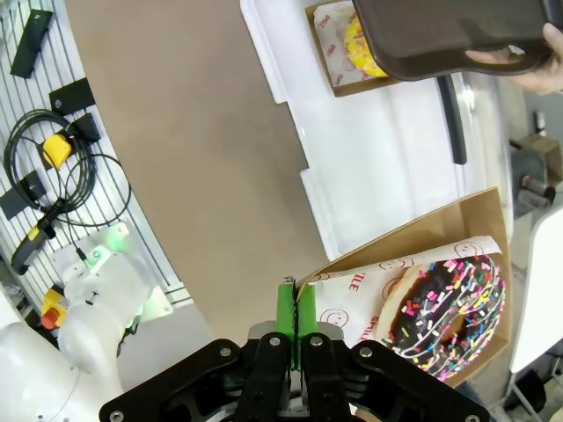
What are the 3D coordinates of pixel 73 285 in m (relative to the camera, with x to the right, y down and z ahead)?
(-0.439, 0.137, 0.559)

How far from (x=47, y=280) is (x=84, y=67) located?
0.538 m

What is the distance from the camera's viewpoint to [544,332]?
0.741 m

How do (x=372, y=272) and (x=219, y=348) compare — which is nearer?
(x=219, y=348)

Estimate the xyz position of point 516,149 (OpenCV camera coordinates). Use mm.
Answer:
(1048, -314, 1129)

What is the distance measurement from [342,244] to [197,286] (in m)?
0.250

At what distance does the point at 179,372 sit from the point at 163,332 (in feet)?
3.048

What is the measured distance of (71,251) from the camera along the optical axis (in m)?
0.601

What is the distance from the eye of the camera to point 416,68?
235 mm

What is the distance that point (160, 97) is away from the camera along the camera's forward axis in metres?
0.402

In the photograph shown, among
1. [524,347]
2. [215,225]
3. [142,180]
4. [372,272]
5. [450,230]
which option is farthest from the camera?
[524,347]

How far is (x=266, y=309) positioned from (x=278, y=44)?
42.7 centimetres

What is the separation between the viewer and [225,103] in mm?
417

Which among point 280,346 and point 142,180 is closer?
point 280,346

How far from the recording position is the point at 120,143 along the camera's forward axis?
41.7 cm

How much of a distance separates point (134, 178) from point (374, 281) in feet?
1.313

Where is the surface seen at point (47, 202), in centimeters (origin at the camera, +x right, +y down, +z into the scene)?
(-51.6, -3.8, 56.4)

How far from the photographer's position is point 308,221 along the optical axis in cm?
49.6

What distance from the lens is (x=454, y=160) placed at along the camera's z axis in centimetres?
27.6

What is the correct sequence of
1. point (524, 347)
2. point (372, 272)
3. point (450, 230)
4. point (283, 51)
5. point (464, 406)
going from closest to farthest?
point (464, 406) < point (372, 272) < point (450, 230) < point (283, 51) < point (524, 347)

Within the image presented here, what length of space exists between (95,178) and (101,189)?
0.084ft

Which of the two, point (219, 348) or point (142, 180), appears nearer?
point (219, 348)

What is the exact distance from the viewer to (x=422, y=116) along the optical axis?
0.444 m
